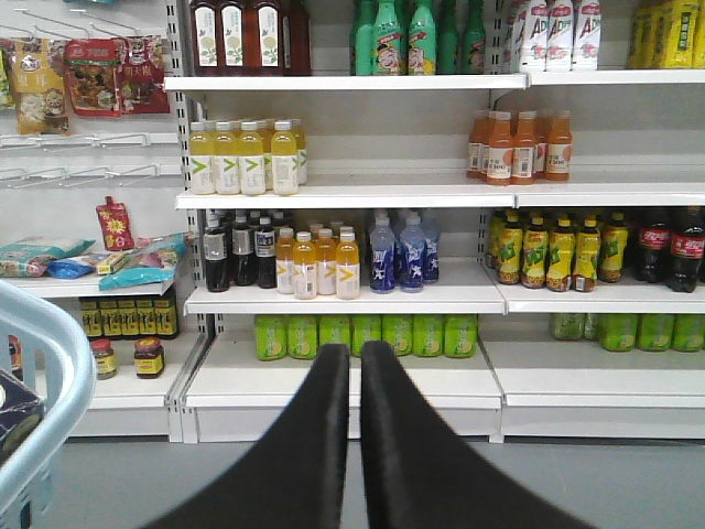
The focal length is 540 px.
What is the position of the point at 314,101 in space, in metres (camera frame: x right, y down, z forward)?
(-0.103, -0.434, 1.632)

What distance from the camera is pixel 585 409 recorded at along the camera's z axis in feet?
4.97

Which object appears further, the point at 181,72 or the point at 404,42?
the point at 181,72

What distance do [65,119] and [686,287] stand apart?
186.6cm

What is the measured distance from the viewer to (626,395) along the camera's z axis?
1.51m

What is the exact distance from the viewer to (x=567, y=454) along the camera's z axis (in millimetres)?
1531

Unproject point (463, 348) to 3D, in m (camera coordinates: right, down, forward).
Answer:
(0.351, 0.315, 1.675)

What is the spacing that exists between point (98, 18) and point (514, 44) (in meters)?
1.19

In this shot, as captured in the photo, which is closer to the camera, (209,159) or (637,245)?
(209,159)

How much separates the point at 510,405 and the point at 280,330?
27.48 inches

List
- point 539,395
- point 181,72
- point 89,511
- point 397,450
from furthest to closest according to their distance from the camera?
point 181,72
point 539,395
point 89,511
point 397,450

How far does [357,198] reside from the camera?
55.71 inches

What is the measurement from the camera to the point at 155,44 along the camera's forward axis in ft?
5.26

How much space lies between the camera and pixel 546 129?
155.0 centimetres

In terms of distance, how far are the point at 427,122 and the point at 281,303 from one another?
2.306ft

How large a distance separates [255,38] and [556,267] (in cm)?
100.6

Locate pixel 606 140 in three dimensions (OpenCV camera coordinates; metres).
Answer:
(0.788, -0.326, 1.676)

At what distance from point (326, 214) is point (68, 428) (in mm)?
1425

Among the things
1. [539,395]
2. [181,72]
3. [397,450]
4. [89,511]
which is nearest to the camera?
[397,450]

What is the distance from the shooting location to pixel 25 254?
63.48 inches

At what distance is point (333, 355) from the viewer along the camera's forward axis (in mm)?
109

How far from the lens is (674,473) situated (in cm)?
145.2

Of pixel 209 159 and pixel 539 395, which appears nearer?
pixel 209 159
